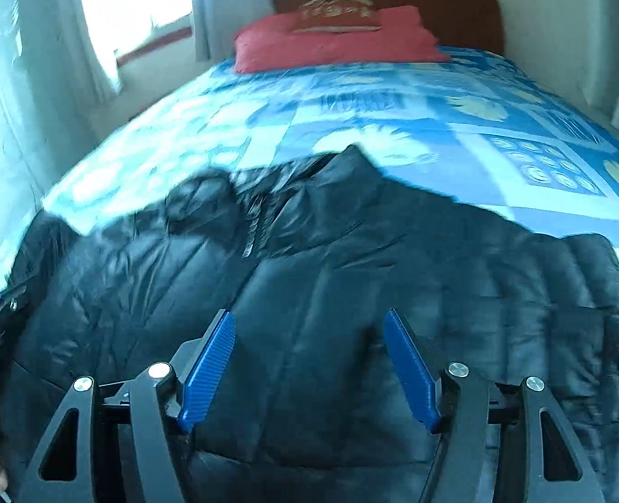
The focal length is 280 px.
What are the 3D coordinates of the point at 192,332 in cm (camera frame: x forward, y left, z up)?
(13.8, 6.3, -4.4)

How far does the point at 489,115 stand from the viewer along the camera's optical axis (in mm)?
365

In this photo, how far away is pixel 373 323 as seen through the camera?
0.422 ft

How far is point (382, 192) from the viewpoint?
205mm

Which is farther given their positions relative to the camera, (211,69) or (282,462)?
(211,69)

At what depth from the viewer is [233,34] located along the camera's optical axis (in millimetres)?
1003

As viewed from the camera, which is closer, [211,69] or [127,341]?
[127,341]

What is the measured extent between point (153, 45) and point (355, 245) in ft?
5.792

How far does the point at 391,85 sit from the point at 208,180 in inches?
18.58

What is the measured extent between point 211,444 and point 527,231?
23.2 cm

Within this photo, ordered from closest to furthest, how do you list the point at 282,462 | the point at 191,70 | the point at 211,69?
1. the point at 282,462
2. the point at 211,69
3. the point at 191,70

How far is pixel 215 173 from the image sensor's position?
0.246m

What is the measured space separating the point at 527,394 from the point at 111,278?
0.242 metres

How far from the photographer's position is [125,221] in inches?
8.87

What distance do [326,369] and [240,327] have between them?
4.9 centimetres

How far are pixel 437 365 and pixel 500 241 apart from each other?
0.414ft

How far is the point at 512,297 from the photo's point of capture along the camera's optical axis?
4.77 inches

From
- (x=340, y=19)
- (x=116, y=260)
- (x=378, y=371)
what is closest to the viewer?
(x=378, y=371)

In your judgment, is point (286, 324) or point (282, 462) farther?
point (286, 324)

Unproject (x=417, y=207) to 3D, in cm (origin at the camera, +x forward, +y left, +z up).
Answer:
(18.8, -7.7, 3.1)

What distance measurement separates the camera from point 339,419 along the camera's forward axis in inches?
3.96

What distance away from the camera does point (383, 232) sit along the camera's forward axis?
170 millimetres

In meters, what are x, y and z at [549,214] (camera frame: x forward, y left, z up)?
(0.195, -0.231, 0.033)
